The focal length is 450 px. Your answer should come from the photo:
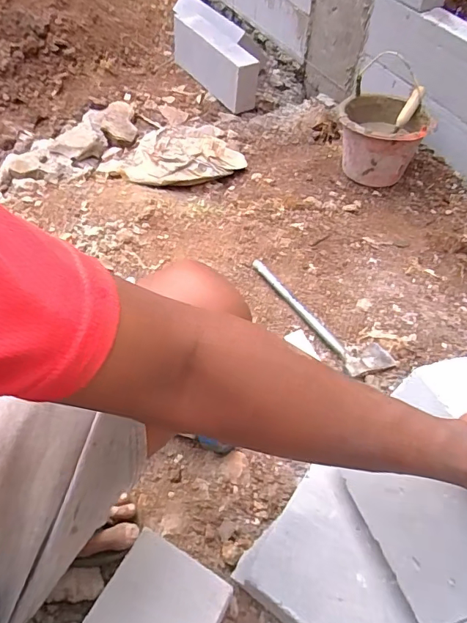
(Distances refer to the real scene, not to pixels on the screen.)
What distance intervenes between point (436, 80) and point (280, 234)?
0.796 meters

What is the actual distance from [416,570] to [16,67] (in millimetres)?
1879

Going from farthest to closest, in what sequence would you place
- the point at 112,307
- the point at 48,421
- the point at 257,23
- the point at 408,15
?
the point at 257,23 > the point at 408,15 > the point at 48,421 > the point at 112,307

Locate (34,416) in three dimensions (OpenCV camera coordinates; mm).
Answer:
(-164, 86, 392)

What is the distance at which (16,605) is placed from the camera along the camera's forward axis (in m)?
0.426

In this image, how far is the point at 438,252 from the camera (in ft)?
3.614

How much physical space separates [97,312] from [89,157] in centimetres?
146.8

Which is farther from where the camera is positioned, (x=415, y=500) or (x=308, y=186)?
(x=308, y=186)

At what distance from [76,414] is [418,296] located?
0.752m

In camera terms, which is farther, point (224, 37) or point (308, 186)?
point (224, 37)

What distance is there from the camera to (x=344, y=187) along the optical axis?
1.342 metres

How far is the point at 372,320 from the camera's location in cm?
86.7

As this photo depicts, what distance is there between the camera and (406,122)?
4.166 ft

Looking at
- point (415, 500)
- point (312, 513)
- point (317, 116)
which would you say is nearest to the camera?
point (415, 500)

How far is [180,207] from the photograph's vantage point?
4.171ft

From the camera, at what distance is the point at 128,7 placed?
2.127 m

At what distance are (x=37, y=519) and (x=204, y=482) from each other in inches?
13.89

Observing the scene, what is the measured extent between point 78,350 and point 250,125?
1.695 metres

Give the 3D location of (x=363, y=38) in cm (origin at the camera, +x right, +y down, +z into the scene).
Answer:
(45.9, -96.8, 150.3)

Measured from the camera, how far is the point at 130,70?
1.802 m

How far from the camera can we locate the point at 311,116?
161.6 cm

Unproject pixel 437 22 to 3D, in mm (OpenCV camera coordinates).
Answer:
(624, -886, 1285)

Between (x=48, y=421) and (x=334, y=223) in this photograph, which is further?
(x=334, y=223)
